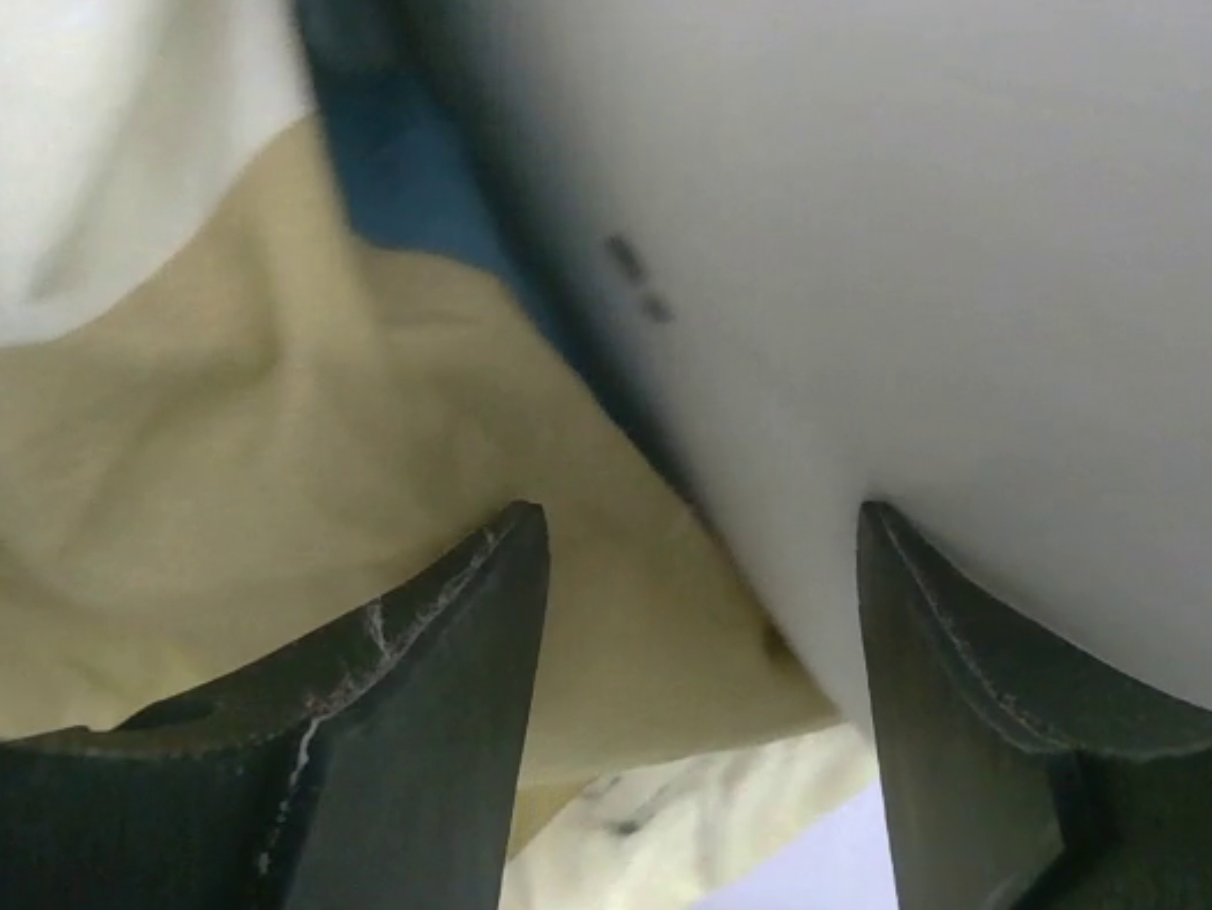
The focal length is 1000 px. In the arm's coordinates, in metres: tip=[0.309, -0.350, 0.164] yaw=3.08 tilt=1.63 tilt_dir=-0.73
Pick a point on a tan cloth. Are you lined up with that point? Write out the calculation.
Tan cloth: at (75, 511)
Spot straight below the gripper: (339, 548)
Offset right in the image ≈ -0.008 m
Offset up in the image ≈ -0.009 m, ignoring height (the point only appears above the landing spot because of the viewpoint)
Image right, in the arm's axes = (cos(yaw), sin(yaw)) = (cos(3.08), sin(3.08)) = (-0.998, 0.062)
Image up, in the arm's axes = (-sin(yaw), cos(yaw)) = (-0.062, -0.998)
Move = offset right × image right + offset up × image up = -0.008 × (-0.998, 0.062) + (-0.009) × (-0.062, -0.998) = (0.009, 0.008) m
New position = tip + move = (0.309, -0.350) + (0.009, 0.008) = (0.318, -0.342) m
Length of the move = √(0.009² + 0.008²) = 0.012 m
Lined up (within 0.02 m)? 0.012 < 0.02, so yes
